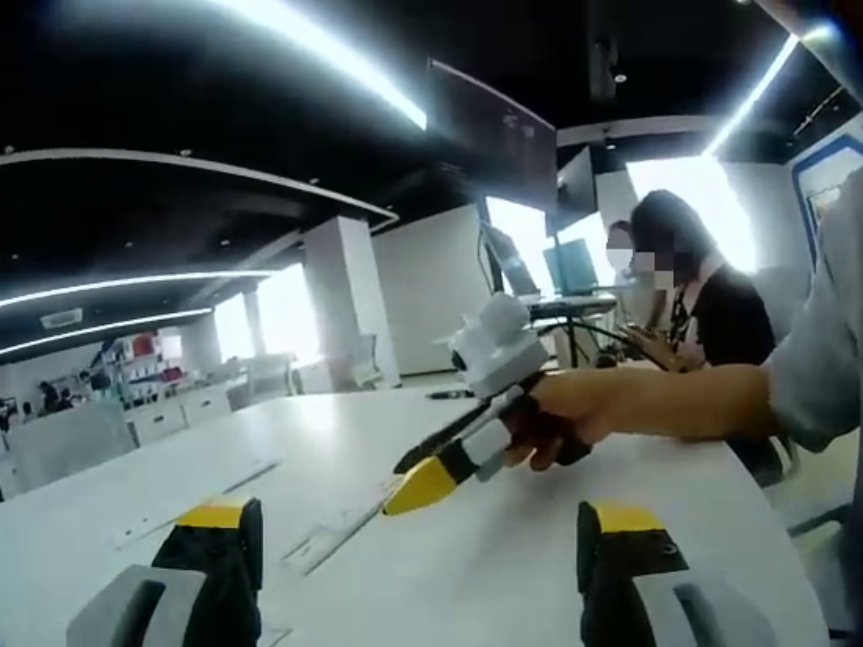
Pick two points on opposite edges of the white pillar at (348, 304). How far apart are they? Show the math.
Physical size ~ 93.4 cm
Opposite edges: (317, 312), (383, 297)
Apparent size = sqrt((383 - 317)**2 + (312 - 297)**2) = 68 px
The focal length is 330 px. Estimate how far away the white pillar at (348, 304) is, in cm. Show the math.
Distance = focal length * physical size / apparent size = 330 * 93.4 / 68 = 453.3 cm
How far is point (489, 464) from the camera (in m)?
0.245
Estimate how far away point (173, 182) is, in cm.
216.2
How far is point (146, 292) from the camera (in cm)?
399.3
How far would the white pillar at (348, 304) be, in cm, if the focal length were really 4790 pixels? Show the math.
Distance = focal length * physical size / apparent size = 4790 * 93.4 / 68 = 6579.2 cm
